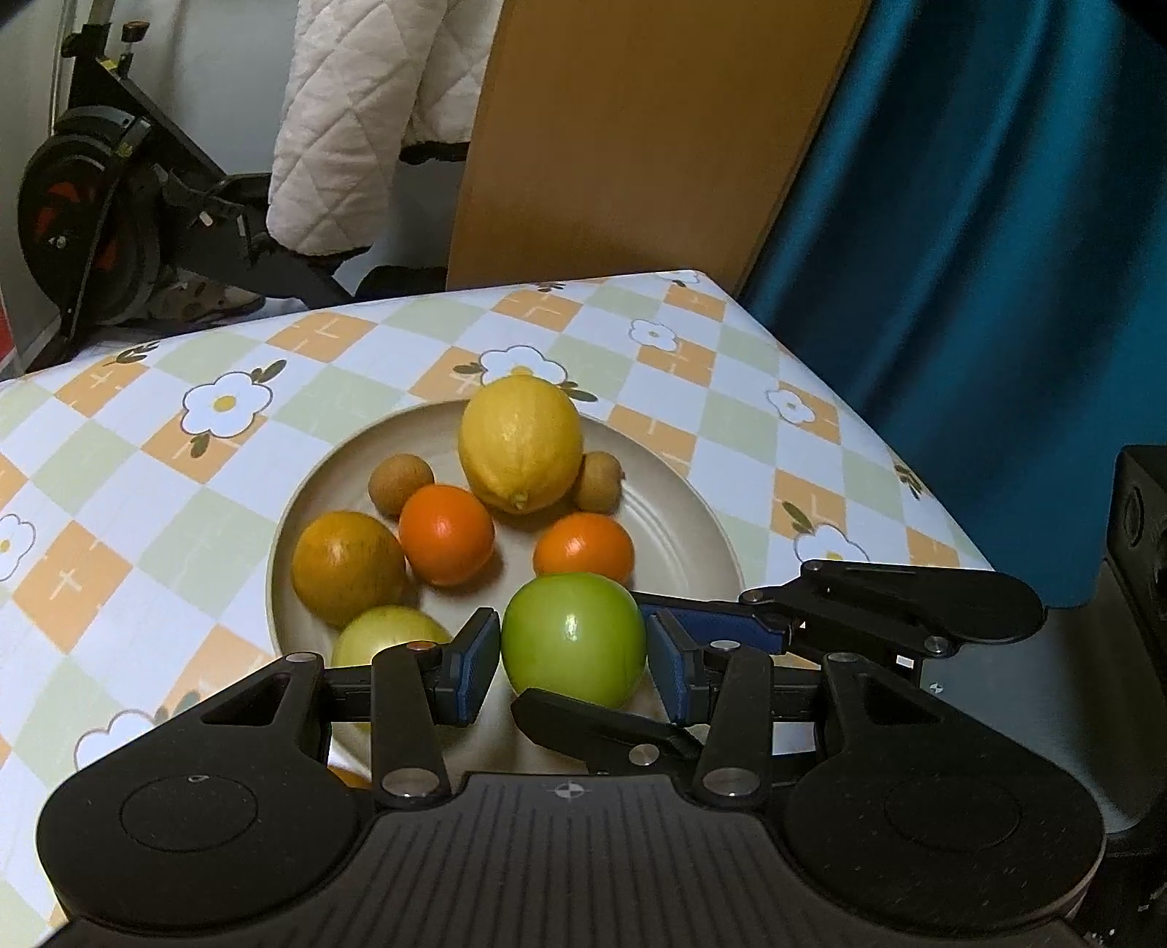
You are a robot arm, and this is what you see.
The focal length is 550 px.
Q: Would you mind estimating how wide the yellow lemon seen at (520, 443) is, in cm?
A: 5.5 centimeters.
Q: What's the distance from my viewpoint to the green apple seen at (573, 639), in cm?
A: 14.5 centimeters.
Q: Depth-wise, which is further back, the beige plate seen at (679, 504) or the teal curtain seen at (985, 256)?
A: The teal curtain.
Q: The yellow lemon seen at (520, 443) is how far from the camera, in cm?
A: 22.0 centimeters.
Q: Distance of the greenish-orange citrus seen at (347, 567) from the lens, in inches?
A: 6.9 inches.
